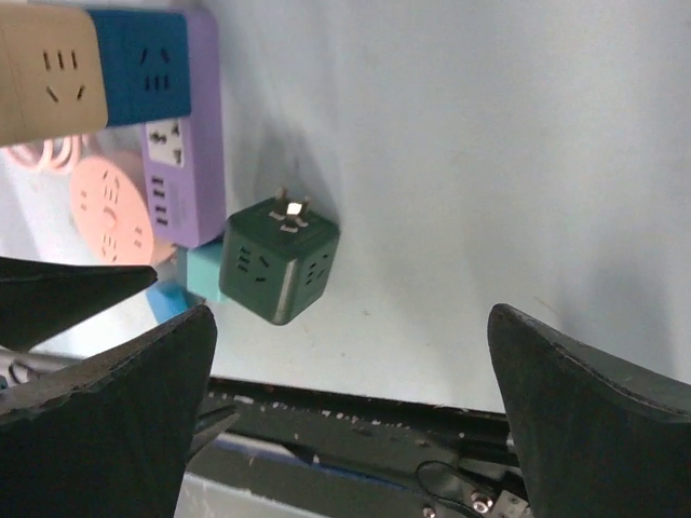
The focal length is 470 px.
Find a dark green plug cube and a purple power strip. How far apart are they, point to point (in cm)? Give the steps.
Dark green plug cube: at (279, 236), depth ~ 27.7 cm
Purple power strip: at (184, 140), depth ~ 30.8 cm
Offset in the image plane ~ 9.4 cm
Depth offset = 30.8 - 27.7 = 3.1 cm
Straight-line distance = sqrt(offset in the image plane**2 + depth offset**2) = sqrt(9.4**2 + 3.1**2) = 9.9 cm
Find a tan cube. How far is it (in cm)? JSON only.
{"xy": [2, 58], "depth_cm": 18.7}
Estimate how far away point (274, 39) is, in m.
0.283
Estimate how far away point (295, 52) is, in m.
0.279
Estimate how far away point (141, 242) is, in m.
0.371
